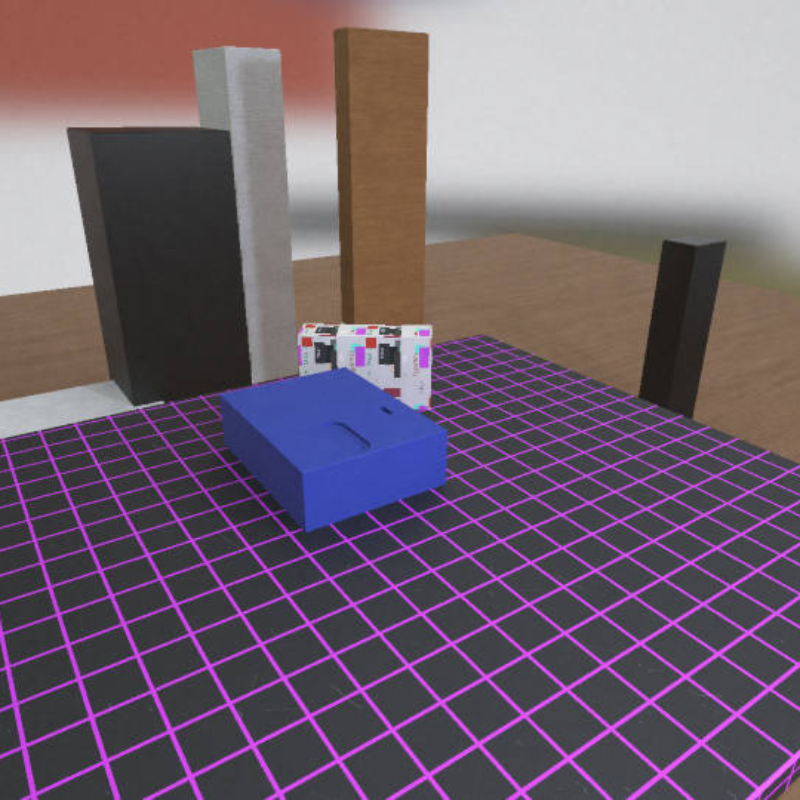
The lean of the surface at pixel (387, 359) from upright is 0 deg.
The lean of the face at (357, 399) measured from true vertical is 90 deg.
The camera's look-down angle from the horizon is 24 deg.
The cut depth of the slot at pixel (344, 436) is 0.4 centimeters.
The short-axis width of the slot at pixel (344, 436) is 2.8 centimeters.
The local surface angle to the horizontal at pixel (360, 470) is 90 deg.
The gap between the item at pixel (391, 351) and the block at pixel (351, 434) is 1.3 centimeters.
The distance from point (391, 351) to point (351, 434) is 19.8 centimeters.
